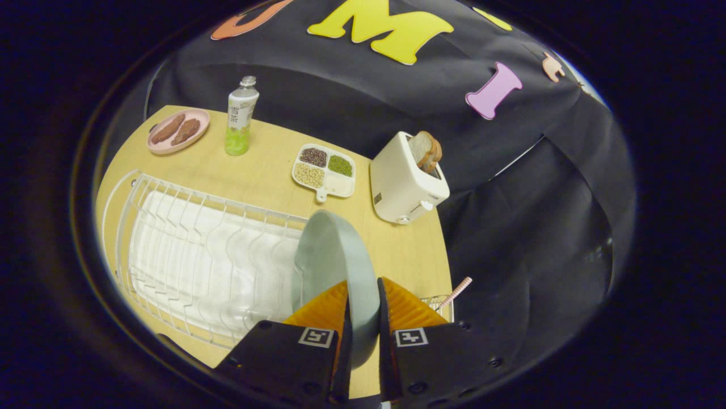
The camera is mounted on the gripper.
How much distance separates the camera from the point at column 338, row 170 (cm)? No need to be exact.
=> approximately 51 cm
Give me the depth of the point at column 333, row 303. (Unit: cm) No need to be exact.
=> approximately 10 cm
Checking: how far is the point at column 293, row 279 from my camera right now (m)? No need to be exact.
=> approximately 0.29 m
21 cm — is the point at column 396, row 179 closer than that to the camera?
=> no
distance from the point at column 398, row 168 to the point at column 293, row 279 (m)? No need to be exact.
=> approximately 0.37 m
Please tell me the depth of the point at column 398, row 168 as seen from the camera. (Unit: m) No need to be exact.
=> approximately 0.44 m
